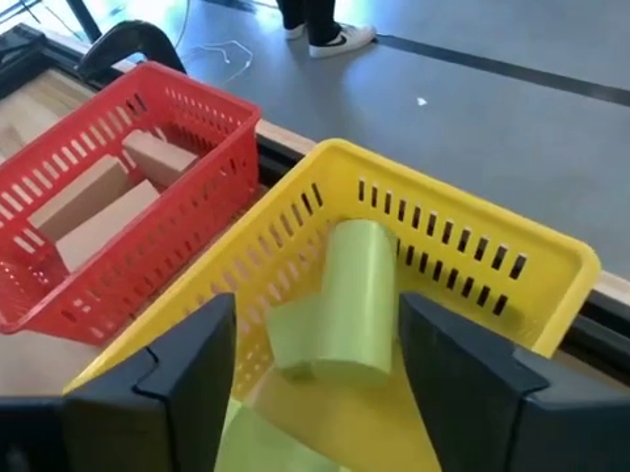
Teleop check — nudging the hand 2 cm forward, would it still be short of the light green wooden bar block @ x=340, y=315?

Yes

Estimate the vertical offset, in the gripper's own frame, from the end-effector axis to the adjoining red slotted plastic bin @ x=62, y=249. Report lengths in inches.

You'd move 1.1 in down.

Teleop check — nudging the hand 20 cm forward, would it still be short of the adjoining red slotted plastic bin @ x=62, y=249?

No

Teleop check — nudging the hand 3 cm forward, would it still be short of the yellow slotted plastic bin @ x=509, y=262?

Yes

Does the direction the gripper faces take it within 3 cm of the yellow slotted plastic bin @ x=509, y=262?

No

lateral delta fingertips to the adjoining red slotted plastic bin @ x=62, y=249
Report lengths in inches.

Something like 5.0 in left.

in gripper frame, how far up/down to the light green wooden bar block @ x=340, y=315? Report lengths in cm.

You'd move 3.2 cm down.

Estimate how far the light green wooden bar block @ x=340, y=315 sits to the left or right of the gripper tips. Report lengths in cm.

Best guess: 1.4 cm right.

